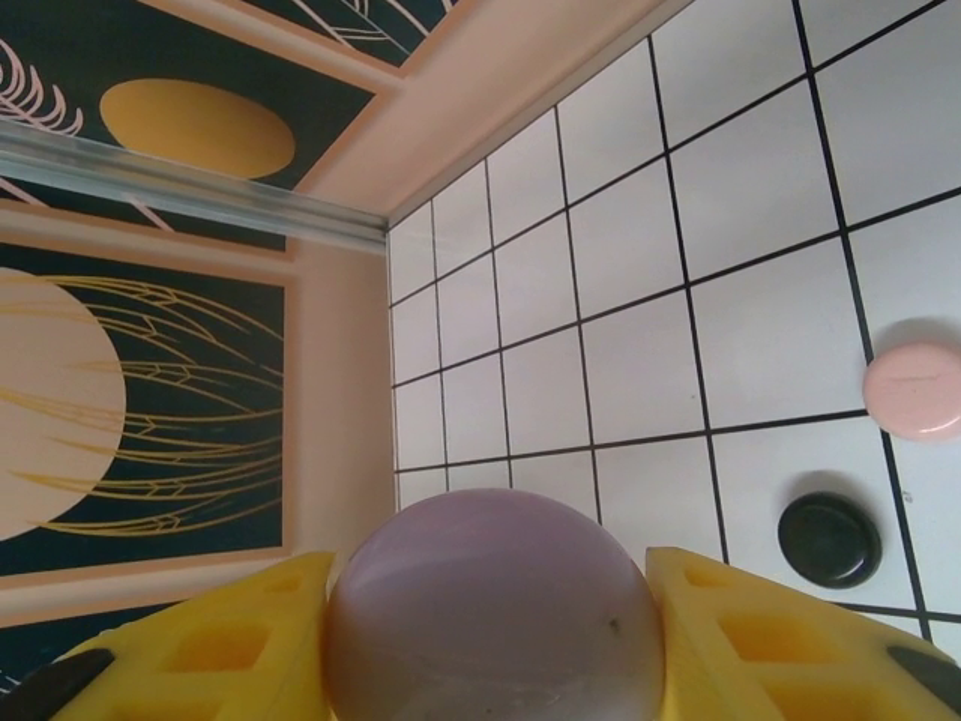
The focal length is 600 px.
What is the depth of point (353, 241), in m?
0.787
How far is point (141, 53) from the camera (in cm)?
48.3
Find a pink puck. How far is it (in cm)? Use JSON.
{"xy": [912, 383], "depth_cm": 28.0}
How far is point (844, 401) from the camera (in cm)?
31.9
